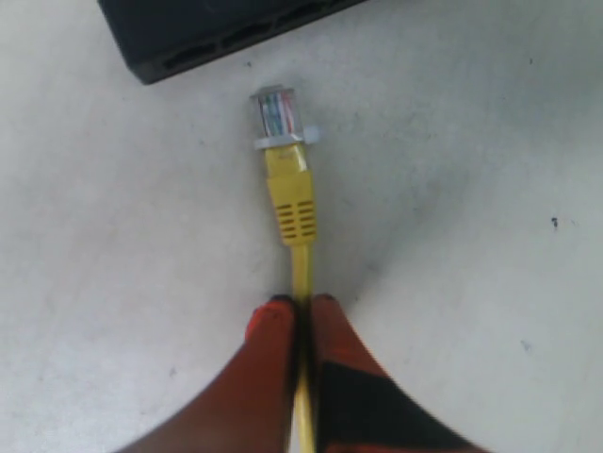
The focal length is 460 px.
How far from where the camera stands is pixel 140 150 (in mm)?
118

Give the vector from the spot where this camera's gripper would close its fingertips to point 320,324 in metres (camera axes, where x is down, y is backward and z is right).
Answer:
(-0.007, 0.022, 0.003)

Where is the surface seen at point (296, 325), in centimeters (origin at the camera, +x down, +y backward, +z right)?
(2.7, -10.3, -0.1)

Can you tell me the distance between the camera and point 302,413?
114 mm

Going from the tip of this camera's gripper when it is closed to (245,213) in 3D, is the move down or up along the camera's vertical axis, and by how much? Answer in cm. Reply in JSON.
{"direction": "up", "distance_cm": 3.0}

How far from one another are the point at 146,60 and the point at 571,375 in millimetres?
154

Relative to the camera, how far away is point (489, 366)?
0.143 metres

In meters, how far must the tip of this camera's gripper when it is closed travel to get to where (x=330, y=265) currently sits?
0.020

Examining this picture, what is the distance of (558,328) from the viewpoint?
0.146 meters

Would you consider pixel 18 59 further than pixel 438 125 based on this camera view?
No

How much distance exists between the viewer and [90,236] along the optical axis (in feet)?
0.386

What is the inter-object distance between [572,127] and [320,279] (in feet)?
0.291

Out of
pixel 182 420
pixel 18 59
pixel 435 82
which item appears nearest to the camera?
pixel 182 420

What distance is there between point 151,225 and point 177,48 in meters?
0.045

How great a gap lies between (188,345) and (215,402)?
5.8 cm

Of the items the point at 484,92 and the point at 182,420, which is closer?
the point at 182,420

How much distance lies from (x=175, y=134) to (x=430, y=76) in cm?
7.2

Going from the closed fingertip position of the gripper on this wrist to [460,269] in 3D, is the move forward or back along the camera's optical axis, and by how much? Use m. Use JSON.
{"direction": "forward", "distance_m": 0.019}

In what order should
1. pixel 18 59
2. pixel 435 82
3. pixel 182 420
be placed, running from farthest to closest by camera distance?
pixel 435 82
pixel 18 59
pixel 182 420

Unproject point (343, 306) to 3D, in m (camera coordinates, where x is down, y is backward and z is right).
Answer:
(0.029, -0.132, 0.012)

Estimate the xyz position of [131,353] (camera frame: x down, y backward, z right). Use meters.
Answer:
(0.038, -0.122, -0.044)

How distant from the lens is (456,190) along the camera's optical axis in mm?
136

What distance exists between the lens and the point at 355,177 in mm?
130

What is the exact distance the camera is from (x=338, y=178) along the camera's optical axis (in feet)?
0.423

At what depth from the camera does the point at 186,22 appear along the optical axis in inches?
3.88

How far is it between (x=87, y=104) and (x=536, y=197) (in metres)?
0.128

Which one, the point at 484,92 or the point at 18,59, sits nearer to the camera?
the point at 18,59
